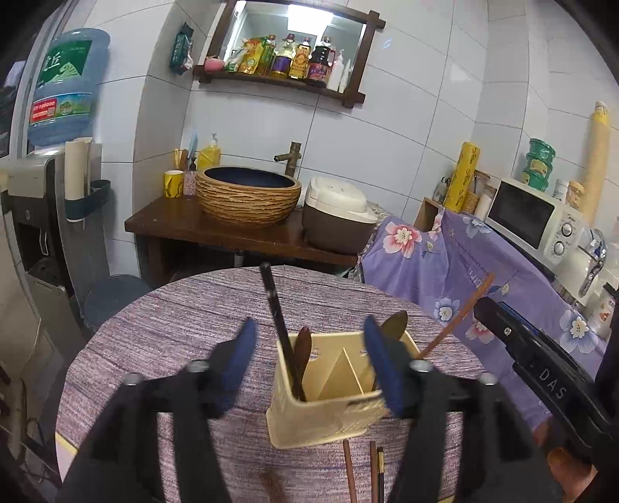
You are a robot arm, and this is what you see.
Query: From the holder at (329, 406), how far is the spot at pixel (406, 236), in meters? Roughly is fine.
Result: approximately 0.71 meters
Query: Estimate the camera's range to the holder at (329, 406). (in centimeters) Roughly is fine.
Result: approximately 16 centimeters
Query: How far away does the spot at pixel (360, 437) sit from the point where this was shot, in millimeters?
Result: approximately 256 millimeters
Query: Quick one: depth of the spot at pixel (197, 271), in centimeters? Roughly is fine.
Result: approximately 91 centimeters
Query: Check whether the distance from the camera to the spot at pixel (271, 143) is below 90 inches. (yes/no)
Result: yes
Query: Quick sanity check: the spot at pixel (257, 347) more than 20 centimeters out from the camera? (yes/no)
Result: yes
